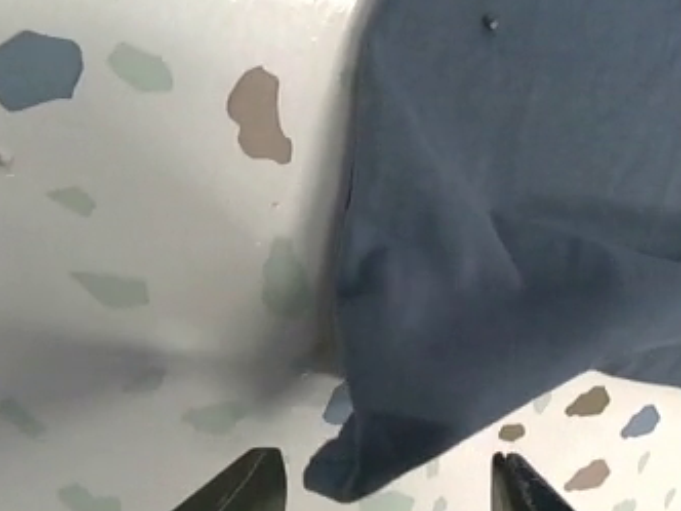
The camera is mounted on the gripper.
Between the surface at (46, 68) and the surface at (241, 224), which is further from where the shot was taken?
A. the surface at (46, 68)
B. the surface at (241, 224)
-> B
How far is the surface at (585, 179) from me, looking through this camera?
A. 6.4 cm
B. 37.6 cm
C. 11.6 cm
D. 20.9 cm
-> D
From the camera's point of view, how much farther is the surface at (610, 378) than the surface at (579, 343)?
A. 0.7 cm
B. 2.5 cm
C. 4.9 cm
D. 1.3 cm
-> C
